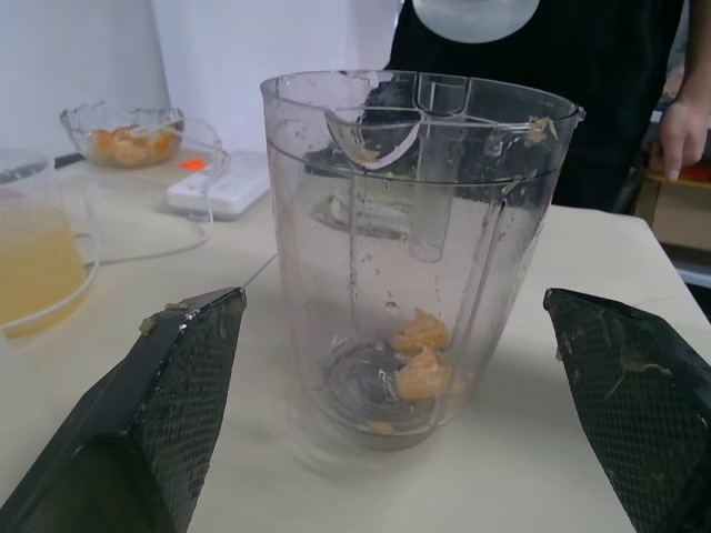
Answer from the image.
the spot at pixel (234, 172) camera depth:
543 millimetres
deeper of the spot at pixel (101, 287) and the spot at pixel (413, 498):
the spot at pixel (101, 287)
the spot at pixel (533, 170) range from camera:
145 millimetres
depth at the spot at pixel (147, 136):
573 millimetres
